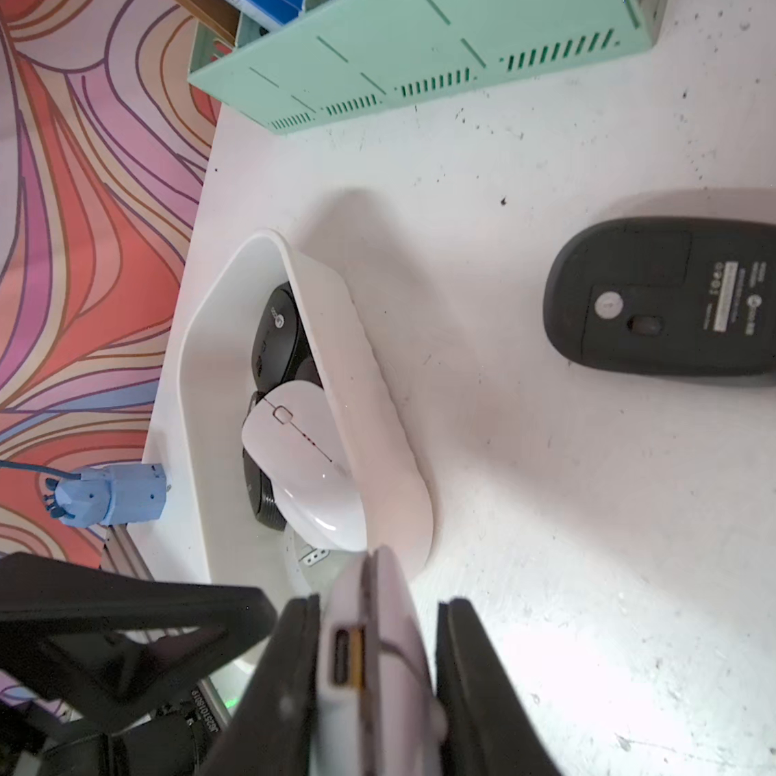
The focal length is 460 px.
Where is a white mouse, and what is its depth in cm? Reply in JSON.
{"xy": [289, 431], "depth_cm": 26.3}
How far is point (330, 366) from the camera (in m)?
0.25
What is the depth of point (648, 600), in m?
0.19
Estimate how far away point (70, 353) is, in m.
0.55
